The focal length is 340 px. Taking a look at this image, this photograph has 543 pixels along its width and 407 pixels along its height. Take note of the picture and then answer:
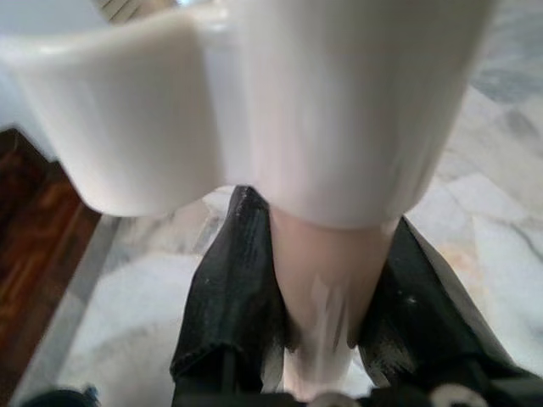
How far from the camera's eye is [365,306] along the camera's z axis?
0.066m

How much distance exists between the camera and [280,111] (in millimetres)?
63

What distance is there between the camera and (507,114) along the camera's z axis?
1.003 meters

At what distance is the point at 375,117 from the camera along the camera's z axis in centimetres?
6.1

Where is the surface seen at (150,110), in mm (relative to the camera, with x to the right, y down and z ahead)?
(-20, -15, 58)

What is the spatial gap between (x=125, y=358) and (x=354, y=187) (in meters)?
1.005

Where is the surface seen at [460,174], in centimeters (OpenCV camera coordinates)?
(51.6, -6.4, 92.6)

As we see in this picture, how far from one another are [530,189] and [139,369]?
107.0 cm

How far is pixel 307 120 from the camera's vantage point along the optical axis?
62 mm

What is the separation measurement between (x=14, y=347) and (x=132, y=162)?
3.452 feet

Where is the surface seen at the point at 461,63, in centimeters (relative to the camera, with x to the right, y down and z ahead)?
(3.4, -2.4, 6.1)

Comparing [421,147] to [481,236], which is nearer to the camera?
[421,147]

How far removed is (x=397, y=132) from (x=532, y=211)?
95.9 centimetres

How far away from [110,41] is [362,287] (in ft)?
0.199

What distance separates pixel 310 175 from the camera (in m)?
0.066

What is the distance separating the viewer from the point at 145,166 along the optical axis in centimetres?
6.1

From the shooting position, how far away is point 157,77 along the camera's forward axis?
0.182ft

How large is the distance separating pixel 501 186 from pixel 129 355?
1055 millimetres

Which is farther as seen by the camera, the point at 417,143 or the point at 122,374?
the point at 122,374

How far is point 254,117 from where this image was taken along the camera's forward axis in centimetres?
6.5
